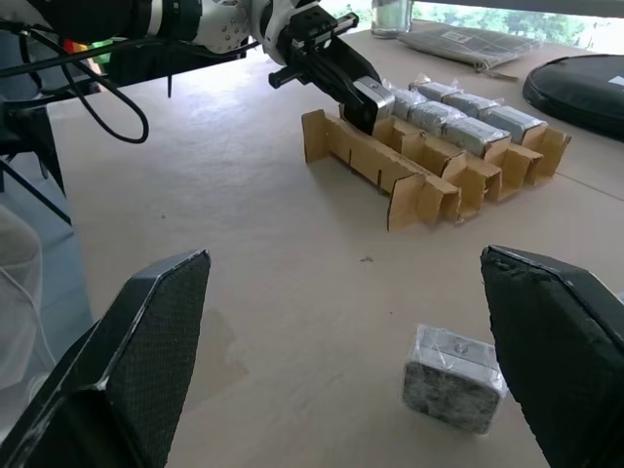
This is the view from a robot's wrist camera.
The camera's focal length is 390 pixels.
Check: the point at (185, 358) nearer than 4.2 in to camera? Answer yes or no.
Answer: yes
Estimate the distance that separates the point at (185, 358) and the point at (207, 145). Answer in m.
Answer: 0.387 m
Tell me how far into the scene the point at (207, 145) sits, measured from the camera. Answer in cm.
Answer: Estimated at 43.8 cm.
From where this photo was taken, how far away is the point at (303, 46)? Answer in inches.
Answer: It's roughly 13.9 in from the lens.
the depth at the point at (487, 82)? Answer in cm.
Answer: 53.0 cm.
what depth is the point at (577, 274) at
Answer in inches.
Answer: The camera is 2.9 in from the point at (577, 274).
